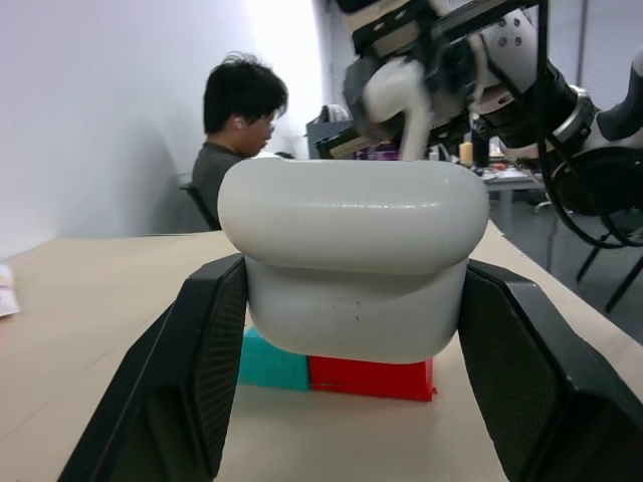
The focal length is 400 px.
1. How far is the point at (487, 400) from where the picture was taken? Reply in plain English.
The z-distance from the camera to the point at (487, 400) is 8 cm.
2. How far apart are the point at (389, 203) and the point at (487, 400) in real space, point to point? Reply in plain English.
From the point at (389, 203) to the point at (487, 400) it is 4 cm.
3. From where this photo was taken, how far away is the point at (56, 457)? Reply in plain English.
The point at (56, 457) sits 23 cm from the camera.
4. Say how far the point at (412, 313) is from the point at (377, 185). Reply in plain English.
The point at (412, 313) and the point at (377, 185) sit about 3 cm from each other.
